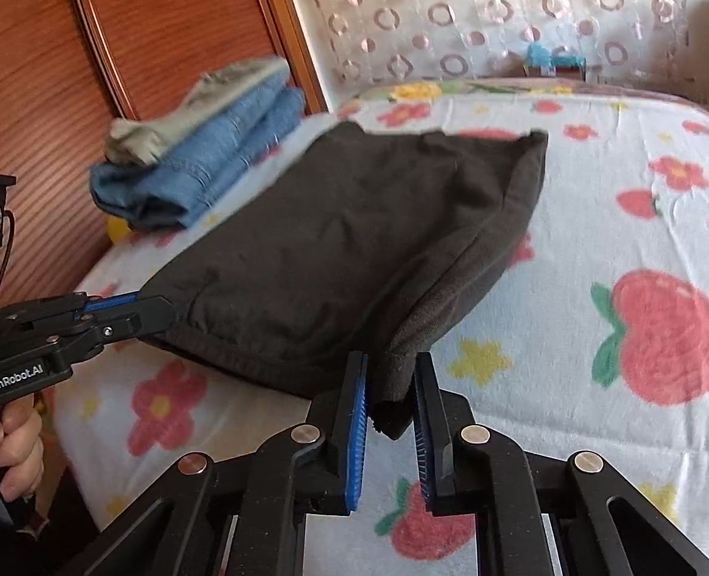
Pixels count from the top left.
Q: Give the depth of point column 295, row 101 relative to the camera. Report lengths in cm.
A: 42.8
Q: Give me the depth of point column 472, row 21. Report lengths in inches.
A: 56.9
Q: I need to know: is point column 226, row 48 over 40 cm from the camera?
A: yes
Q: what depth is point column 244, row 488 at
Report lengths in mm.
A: 70
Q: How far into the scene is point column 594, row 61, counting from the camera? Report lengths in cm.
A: 128.6
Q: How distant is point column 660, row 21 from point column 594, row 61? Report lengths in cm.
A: 43.8
